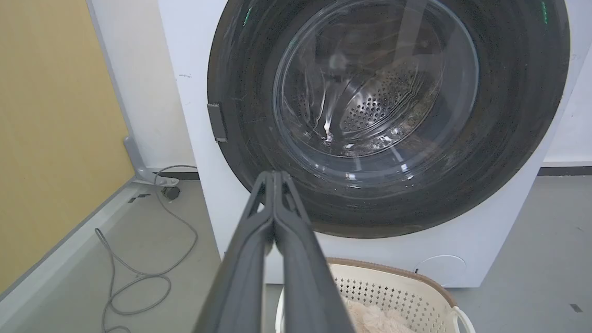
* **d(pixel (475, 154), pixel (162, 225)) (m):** 0.938
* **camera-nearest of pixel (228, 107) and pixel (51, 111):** pixel (228, 107)
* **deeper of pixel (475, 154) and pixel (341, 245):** pixel (341, 245)
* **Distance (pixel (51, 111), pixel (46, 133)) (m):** 0.069
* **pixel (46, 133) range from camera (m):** 0.662
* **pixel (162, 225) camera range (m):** 0.898
